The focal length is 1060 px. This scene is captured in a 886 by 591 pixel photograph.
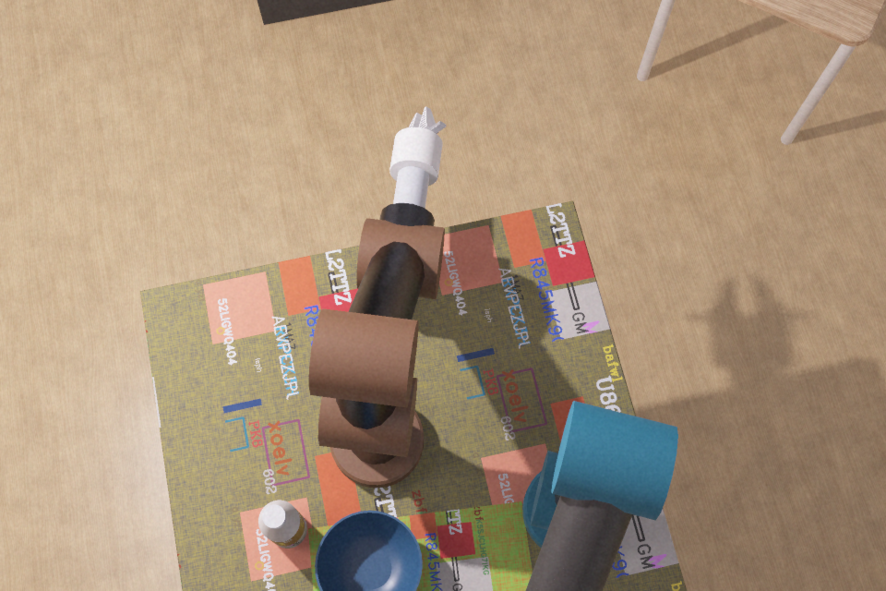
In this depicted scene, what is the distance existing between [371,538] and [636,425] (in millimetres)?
548

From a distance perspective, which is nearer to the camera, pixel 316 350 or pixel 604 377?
pixel 316 350

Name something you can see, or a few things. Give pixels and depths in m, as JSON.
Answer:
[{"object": "bottle", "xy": [282, 524], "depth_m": 1.384}]

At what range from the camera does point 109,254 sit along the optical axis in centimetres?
246.7

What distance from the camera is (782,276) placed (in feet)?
8.04

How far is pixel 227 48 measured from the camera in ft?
8.69

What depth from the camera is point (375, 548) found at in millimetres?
1502

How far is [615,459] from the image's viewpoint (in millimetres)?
1074

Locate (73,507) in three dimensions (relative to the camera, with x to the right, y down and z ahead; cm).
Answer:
(-79.3, 45.4, 227.6)

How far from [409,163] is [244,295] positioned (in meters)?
0.33

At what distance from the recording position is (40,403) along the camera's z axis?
7.712 feet

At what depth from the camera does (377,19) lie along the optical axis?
2676mm

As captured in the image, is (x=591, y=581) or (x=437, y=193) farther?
(x=437, y=193)

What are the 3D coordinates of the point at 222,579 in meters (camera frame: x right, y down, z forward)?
(-0.310, 0.399, 1.492)

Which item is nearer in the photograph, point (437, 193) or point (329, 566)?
point (329, 566)

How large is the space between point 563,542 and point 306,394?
57.4 cm

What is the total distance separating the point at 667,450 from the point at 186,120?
1823mm

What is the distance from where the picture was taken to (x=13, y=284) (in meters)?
2.44
